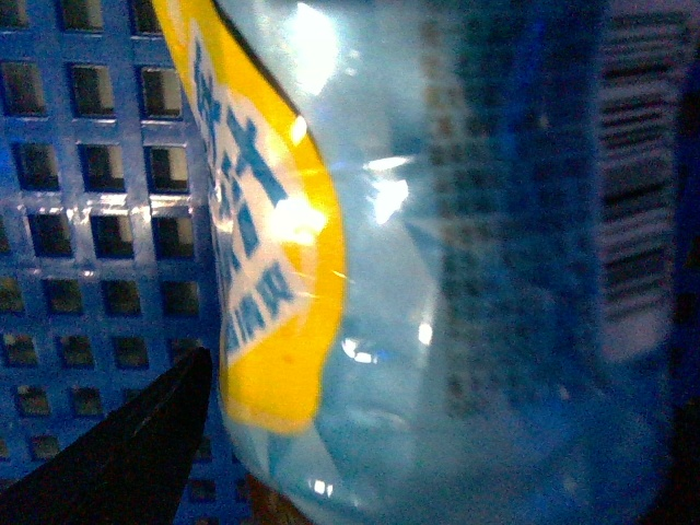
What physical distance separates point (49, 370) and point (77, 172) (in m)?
0.055

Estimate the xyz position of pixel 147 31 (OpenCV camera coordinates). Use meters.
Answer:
(-0.042, -0.049, 0.090)

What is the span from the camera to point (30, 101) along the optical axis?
9.5 cm

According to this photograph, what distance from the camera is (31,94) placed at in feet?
0.310

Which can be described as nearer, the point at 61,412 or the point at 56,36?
the point at 56,36

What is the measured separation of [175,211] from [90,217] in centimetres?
2.0

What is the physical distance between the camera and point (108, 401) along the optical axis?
0.119 metres

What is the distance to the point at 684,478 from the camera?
0.066 m

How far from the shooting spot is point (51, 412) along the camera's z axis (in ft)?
0.394

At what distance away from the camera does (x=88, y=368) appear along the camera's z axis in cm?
11.6

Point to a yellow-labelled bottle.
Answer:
[458, 272]

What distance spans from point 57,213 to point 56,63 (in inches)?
1.32

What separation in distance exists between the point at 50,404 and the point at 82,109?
80mm

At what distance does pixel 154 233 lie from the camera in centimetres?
10.5

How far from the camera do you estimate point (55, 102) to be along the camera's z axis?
0.307ft

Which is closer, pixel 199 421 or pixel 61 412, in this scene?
pixel 199 421

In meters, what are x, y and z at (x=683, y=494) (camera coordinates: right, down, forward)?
(0.050, 0.034, 0.064)
